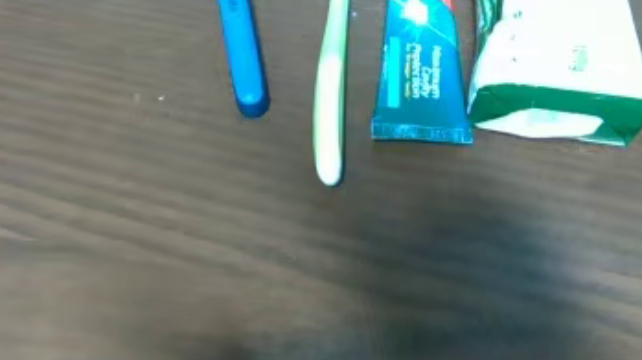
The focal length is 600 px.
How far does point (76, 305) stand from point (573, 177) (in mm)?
165

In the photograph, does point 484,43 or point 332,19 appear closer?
point 484,43

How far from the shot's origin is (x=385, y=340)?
17.3cm

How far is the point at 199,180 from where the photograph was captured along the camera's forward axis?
0.203 m

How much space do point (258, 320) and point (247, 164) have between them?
5.5 centimetres

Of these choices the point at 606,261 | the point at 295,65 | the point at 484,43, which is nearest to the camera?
the point at 606,261

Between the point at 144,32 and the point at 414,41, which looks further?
the point at 144,32

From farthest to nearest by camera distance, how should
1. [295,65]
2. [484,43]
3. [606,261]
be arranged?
1. [295,65]
2. [484,43]
3. [606,261]

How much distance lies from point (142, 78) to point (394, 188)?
0.101 metres

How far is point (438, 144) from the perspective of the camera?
0.206 meters

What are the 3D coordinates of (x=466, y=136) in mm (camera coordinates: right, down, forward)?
(49, -15, 201)

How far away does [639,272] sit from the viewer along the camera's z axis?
0.180 metres

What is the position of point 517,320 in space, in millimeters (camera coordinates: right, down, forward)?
(59, 42, 174)

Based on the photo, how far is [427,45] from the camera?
21.4cm

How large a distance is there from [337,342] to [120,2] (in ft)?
0.526

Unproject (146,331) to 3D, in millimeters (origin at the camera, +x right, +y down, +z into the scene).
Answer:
(-52, 45, 178)

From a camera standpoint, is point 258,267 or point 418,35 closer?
point 258,267

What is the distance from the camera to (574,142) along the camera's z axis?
8.04 inches

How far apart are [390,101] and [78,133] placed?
4.30 inches

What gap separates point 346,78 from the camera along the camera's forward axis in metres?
0.222

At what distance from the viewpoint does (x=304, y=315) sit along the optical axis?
179mm

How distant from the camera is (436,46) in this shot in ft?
0.701

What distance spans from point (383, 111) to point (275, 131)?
1.51 inches
